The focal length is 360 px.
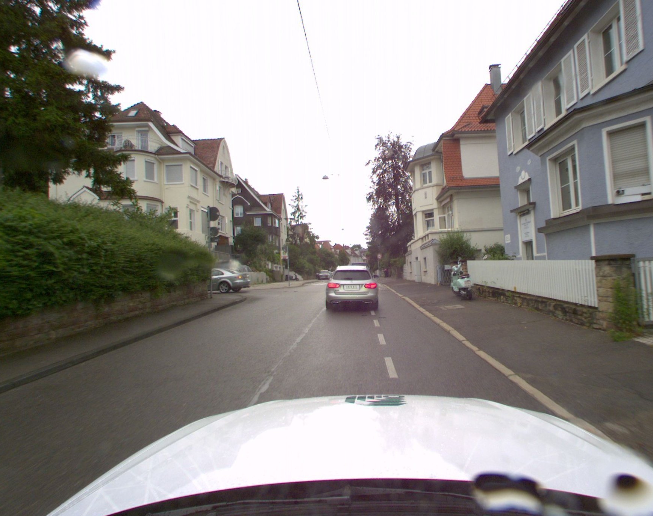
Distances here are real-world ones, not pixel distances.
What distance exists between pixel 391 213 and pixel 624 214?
93.8ft

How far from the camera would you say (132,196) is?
1357 centimetres

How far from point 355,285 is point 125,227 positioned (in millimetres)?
6674

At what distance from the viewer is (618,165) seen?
7.26m

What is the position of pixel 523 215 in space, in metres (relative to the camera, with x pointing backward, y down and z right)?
(-12.87, -1.58, 7.44)

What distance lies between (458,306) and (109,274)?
30.5 ft

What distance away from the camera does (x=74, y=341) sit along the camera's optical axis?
782 cm

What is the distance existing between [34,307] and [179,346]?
2.66 metres

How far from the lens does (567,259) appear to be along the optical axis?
726cm

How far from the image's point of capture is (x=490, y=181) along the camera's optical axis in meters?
20.3

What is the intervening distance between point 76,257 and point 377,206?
29.6m

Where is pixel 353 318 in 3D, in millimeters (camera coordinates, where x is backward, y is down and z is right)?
(-11279, 1838, 914)

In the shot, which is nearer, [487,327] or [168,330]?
[487,327]

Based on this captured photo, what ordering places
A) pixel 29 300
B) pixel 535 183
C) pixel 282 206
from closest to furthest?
pixel 29 300
pixel 535 183
pixel 282 206

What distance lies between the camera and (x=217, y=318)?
35.6 ft

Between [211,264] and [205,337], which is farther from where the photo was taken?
[211,264]

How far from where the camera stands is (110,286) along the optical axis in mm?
9672

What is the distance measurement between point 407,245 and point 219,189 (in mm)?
21391

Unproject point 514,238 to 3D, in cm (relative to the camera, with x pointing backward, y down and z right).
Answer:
(-1370, -78, 755)

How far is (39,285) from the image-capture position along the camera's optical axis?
7.43m

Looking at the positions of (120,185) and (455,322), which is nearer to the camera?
(455,322)

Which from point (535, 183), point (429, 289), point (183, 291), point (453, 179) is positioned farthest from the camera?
point (453, 179)

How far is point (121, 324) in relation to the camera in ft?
31.5
